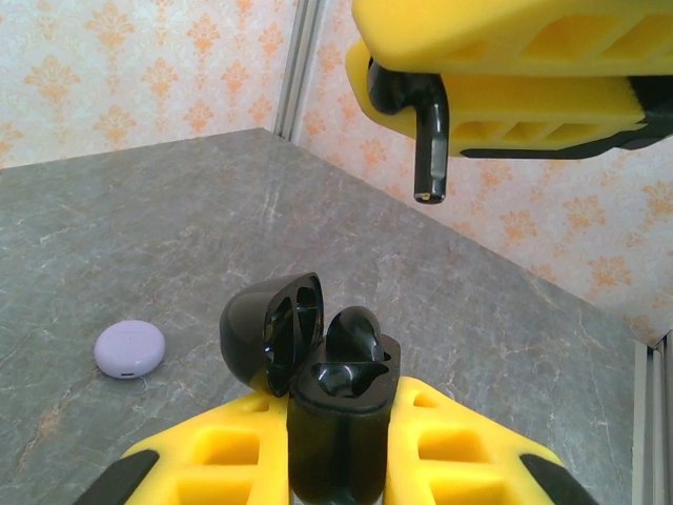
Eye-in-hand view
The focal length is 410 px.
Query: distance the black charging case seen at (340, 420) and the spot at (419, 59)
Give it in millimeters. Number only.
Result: 60
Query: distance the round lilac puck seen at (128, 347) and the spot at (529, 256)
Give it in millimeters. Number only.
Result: 587
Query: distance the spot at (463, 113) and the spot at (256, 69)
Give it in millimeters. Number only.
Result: 728
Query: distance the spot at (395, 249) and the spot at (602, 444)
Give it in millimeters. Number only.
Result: 304
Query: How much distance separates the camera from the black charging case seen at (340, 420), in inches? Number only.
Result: 2.8
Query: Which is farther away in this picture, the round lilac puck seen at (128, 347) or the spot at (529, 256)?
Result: spot at (529, 256)
